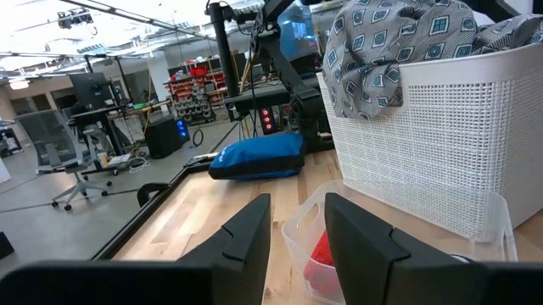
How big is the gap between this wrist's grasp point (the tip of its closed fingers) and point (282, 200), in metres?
0.437

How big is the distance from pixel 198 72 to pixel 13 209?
3591mm

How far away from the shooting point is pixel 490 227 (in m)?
0.308

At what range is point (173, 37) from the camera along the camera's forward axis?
18.136 feet

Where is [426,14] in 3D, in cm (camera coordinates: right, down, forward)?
(16.5, -15.2, 29.4)

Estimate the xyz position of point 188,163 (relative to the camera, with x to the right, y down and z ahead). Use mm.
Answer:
(-266, 25, 859)

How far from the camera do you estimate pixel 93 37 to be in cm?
516.9

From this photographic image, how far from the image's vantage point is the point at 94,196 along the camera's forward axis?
11.742 feet

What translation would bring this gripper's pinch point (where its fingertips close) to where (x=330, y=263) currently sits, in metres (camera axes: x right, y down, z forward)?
(0.051, 0.099, 0.189)

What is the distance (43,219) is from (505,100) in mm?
4237

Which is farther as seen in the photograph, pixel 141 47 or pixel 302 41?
pixel 141 47

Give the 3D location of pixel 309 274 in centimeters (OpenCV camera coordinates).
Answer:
(3.8, 12.8, 29.3)

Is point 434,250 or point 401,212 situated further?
point 401,212

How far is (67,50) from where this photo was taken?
5.102m

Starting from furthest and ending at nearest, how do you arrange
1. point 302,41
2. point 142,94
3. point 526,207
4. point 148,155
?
point 142,94
point 148,155
point 302,41
point 526,207

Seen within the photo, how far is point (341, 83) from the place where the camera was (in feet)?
1.199

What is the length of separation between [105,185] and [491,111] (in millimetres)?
4212

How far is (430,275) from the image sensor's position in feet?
0.153

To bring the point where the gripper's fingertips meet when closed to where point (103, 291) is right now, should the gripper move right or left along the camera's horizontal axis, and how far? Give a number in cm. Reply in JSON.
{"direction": "left", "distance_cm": 3.3}

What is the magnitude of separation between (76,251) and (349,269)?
9.823 feet

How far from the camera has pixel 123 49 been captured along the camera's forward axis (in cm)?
535.4

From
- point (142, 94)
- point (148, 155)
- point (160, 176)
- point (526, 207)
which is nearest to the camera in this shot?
point (526, 207)

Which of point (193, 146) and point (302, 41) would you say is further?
point (193, 146)

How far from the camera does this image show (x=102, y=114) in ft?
12.074

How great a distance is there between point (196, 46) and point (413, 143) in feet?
19.904

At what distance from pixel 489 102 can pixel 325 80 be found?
203mm

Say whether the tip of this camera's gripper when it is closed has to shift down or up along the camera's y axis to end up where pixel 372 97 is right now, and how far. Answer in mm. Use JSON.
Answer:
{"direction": "up", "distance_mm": 92}
